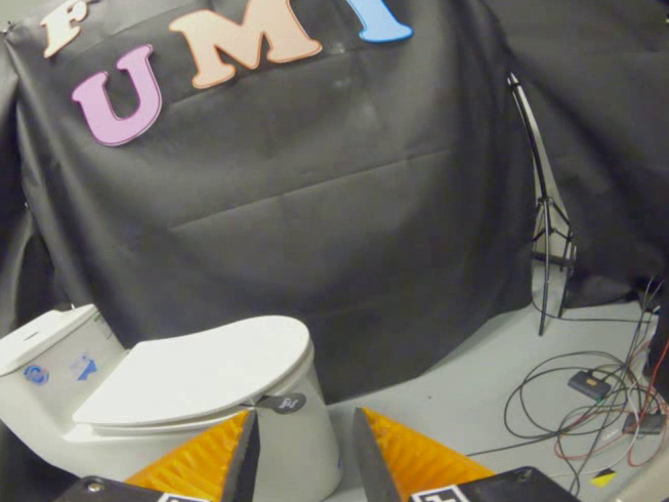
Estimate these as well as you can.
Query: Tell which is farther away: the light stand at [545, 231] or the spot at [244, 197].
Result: The light stand at [545, 231].
